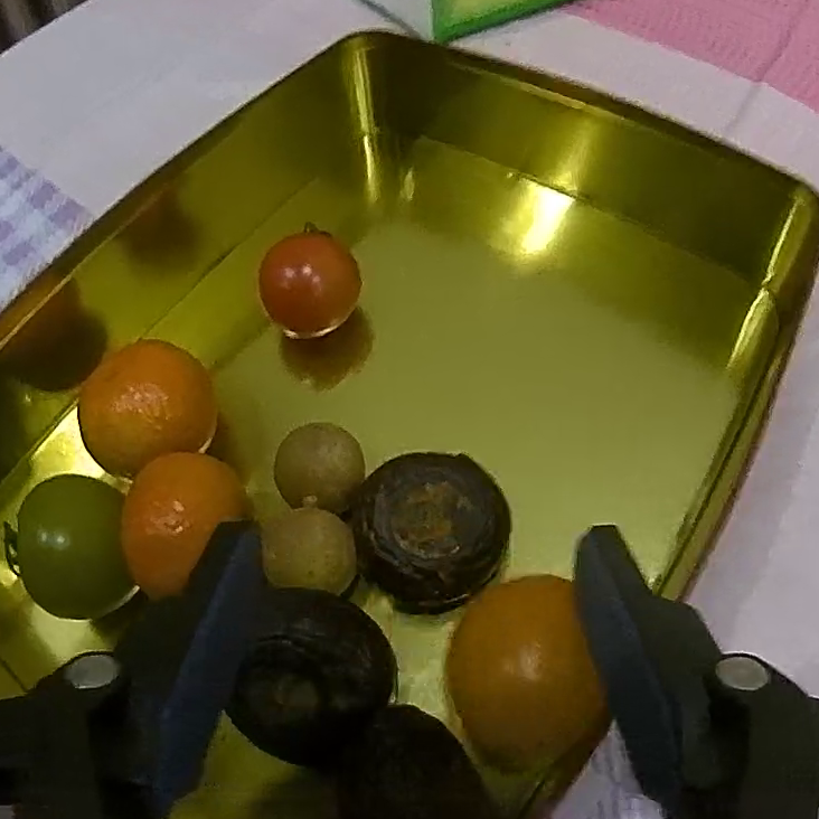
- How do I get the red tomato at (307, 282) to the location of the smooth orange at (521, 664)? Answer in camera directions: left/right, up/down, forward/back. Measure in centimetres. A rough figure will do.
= right: 5; down: 8; back: 7
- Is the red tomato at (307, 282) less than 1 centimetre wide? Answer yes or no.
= no
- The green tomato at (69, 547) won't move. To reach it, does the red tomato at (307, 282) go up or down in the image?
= down
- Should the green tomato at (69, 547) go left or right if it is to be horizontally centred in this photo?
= right
